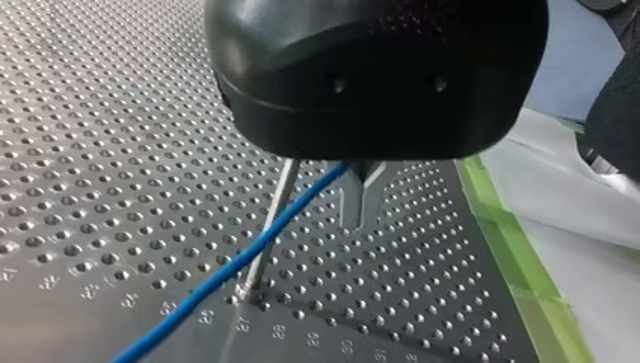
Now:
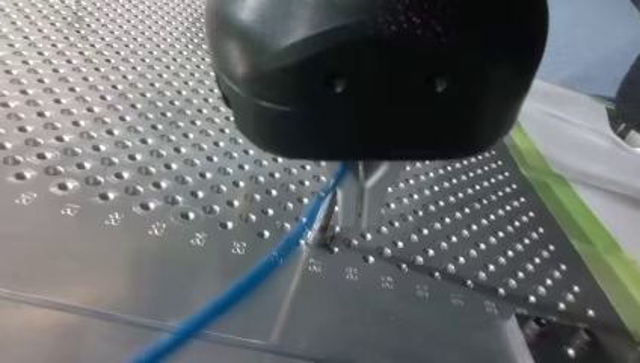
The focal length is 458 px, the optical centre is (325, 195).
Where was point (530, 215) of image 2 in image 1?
[470, 259]
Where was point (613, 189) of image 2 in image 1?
[563, 226]
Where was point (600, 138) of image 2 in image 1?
[564, 165]
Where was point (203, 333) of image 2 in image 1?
out of view
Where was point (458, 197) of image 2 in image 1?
[401, 242]
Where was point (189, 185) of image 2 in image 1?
[128, 242]
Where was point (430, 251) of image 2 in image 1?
[363, 303]
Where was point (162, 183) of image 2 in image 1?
[101, 242]
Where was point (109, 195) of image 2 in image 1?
[47, 257]
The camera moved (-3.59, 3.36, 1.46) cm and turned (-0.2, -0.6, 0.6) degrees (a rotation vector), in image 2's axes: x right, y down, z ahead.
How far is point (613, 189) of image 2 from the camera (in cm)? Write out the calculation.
Same point in image 1: (563, 226)
Lens distortion: small
Corrected for the turn = (563, 226) rotated by (0.2, 0.6, -0.6) degrees = (569, 222)
Shift in x = 569 - 613 = -44 px
Pixels from centre = 569 - 325 = 244 px
Depth = (focal length × move right - pixels from centre × move ahead) / shift = (458 × (-3.59) - 244 × 1.46) / (-44) = (-1644.22 - 356.24) / (-44) = -2000.46 / (-44) = 45.5 cm
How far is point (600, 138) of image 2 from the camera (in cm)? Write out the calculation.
Same point in image 1: (564, 165)
Lens distortion: small
Corrected for the turn = (564, 165) rotated by (0.2, 0.6, -0.6) degrees = (570, 161)
Shift in x = 570 - 600 = -30 px
Pixels from centre = 570 - 325 = 245 px
Depth = (focal length × move right - pixels from centre × move ahead) / shift = (458 × (-3.59) - 245 × 1.46) / (-30) = (-1644.22 - 357.7) / (-30) = -2001.92 / (-30) = 66.7 cm
